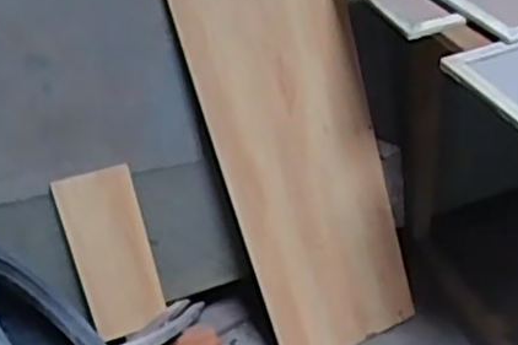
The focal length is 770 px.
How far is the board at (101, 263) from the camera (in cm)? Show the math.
Endpoints: (88, 172), (132, 333)
Real size ≈ 35.2 cm
Size in the image = sqrt((132 - 88)^2 + (333 - 172)^2) = 167 px
Distance from the camera = focal length * real size / size in the image = 770 * 35.2 / 167 = 162.3 cm
